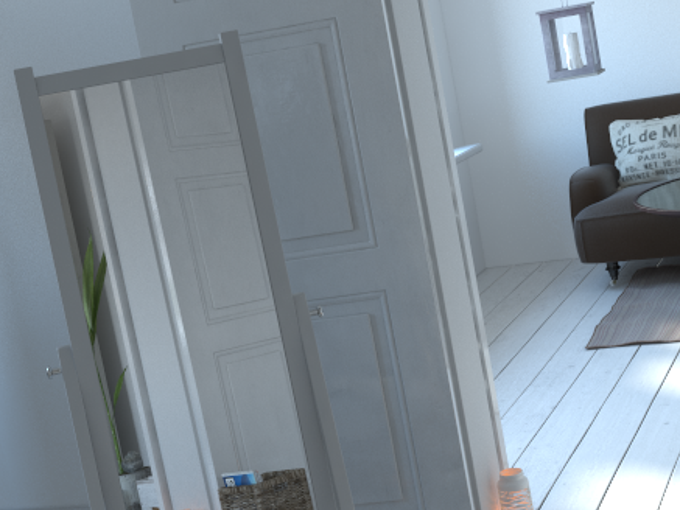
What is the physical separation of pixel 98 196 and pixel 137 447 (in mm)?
546

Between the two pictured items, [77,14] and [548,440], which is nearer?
[77,14]

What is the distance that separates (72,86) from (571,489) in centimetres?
202

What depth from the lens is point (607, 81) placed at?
24.1ft

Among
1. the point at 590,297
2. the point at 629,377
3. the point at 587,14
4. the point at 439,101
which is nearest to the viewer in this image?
the point at 439,101

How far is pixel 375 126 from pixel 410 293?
1.45 feet

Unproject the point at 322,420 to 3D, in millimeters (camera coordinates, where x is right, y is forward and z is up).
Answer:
(-37, 3039, -362)

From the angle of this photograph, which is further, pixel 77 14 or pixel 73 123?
pixel 77 14

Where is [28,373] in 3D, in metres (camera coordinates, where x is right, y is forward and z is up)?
(-0.95, 4.23, -0.36)

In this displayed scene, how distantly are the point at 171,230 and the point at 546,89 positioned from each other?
4.79 m

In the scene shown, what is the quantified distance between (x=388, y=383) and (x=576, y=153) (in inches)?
162

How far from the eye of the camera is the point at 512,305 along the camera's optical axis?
6.74 metres

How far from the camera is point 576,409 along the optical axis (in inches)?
192

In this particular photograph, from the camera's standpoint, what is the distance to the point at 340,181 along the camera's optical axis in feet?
11.7

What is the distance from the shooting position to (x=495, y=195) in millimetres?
7717

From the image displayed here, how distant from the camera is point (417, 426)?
12.0 ft

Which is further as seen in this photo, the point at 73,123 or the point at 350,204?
the point at 350,204

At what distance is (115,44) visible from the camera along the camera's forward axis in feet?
12.7

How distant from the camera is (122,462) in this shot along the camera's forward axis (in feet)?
9.81

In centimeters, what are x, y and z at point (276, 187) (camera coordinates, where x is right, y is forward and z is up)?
(-17, 362, 18)

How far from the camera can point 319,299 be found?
3.66m

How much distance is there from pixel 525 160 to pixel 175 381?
4.87m

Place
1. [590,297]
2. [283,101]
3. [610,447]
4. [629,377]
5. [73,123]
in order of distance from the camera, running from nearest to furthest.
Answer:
1. [73,123]
2. [283,101]
3. [610,447]
4. [629,377]
5. [590,297]
